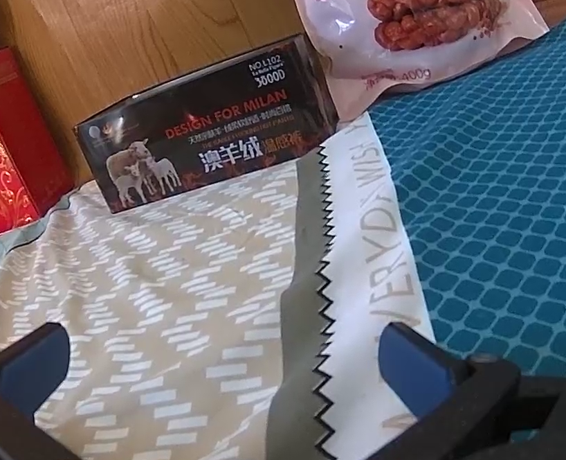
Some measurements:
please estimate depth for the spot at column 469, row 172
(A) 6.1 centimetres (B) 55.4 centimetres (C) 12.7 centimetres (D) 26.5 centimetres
(D) 26.5 centimetres
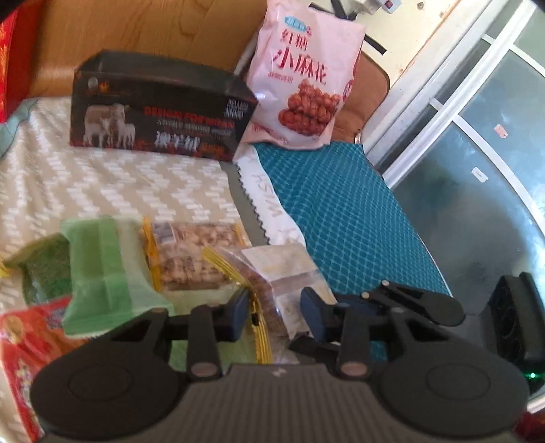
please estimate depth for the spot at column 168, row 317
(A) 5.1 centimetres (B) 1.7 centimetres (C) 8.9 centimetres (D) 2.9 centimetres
(C) 8.9 centimetres
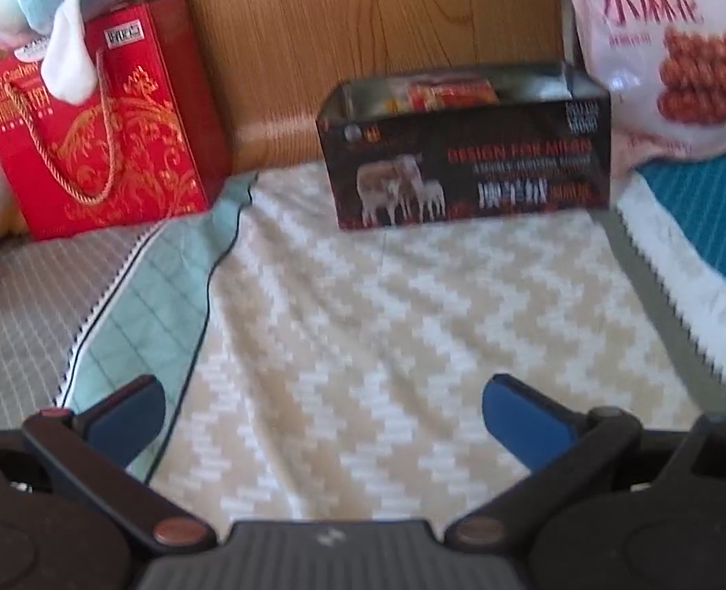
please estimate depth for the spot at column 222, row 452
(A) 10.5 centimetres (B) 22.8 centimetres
(B) 22.8 centimetres
